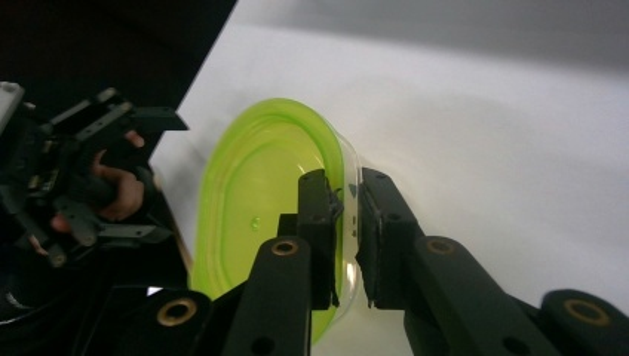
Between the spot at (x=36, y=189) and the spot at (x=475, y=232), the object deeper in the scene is the spot at (x=36, y=189).
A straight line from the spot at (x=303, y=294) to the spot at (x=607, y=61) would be six inches long.
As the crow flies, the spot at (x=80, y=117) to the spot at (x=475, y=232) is eleven inches.
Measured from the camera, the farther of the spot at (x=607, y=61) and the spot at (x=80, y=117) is the spot at (x=80, y=117).
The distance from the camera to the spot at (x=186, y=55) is forty-one inches.
